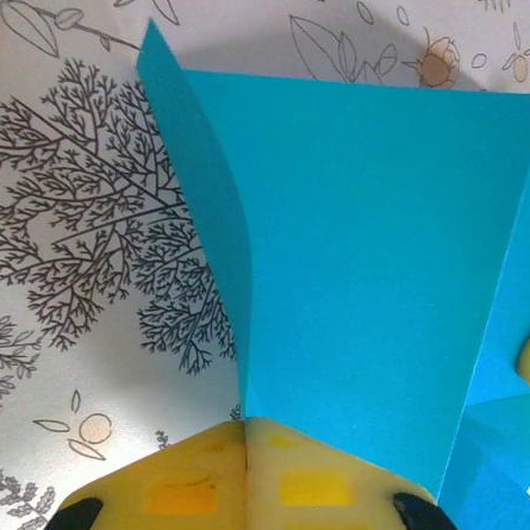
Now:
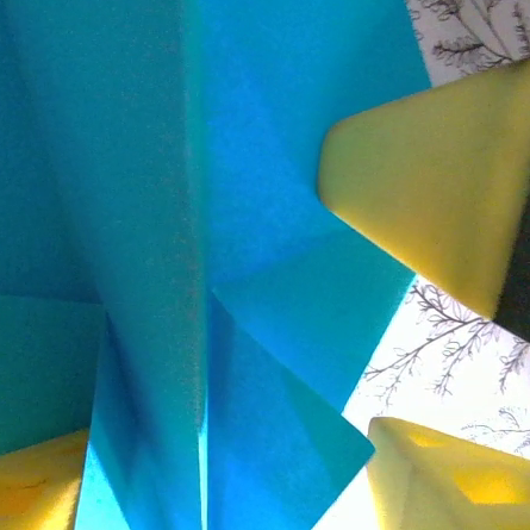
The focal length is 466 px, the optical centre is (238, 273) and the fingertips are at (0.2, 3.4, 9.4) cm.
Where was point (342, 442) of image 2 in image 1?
out of view
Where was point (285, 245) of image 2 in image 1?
[494, 392]
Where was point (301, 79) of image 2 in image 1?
[521, 306]
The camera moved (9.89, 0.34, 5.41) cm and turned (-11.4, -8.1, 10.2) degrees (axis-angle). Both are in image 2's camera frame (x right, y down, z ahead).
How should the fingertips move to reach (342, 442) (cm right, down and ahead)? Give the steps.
In image 1: out of view, so can't triangulate
Depth by eye ≈ 7.4 cm
Right of the camera = (x - centre x) · depth / focal length = (342 - 238) · 7.4 / 466 = 1.7 cm
Down from the camera = (y - centre y) · depth / focal length = (442 - 273) · 7.4 / 466 = 2.7 cm
Offset = (right, down, depth) - fingertips = (1.7, 2.7, 7.4) - (0.2, 3.4, 9.4) = (1.5, -0.7, -2.0) cm
Between the fingers? maybe
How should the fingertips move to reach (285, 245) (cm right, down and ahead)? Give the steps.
In image 1: (494, 392)
Lens distortion: small
With the camera's turn undone = (494, 392) rotated by (11.4, 8.1, -10.2) degrees = (591, 248)
Shift in x = 591 - 285 = 306 px
Pixels from centre = 591 - 238 = 353 px
Depth = (focal length · move right - pixels from centre · move ahead) / shift = (466 · 9.89 - 353 · 5.41) / 306 = (4608.74 - 1909.73) / 306 = 2699.01 / 306 = 8.8 cm
Right of the camera = (x - centre x) · depth / focal length = (285 - 238) · 8.8 / 466 = 0.9 cm
Down from the camera = (y - centre y) · depth / focal length = (245 - 273) · 8.8 / 466 = -0.5 cm
Offset = (right, down, depth) - fingertips = (0.9, -0.5, 8.8) - (0.2, 3.4, 9.4) = (0.7, -3.9, -0.6) cm
Between the fingers? no
